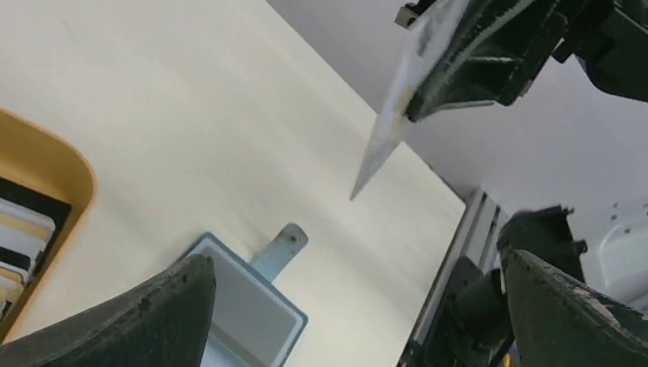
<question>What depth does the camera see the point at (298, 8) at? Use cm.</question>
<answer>Somewhere near 79.1 centimeters.</answer>
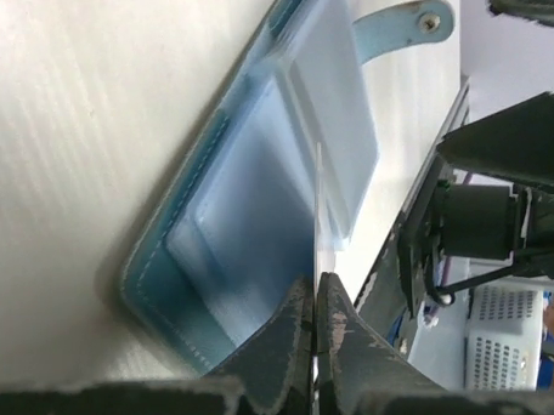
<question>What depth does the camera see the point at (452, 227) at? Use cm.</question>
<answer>Somewhere near 41.2 centimeters.</answer>
